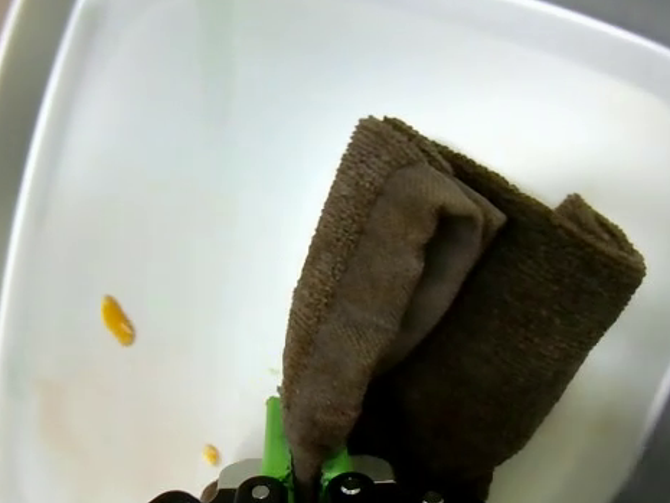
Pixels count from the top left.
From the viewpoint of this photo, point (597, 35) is 13 cm away.
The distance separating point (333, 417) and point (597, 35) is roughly 13 cm.
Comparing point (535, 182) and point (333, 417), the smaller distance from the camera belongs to point (333, 417).
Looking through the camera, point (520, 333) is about 11 cm away.
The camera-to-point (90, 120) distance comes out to 20 cm.
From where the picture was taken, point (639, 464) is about 13 cm away.
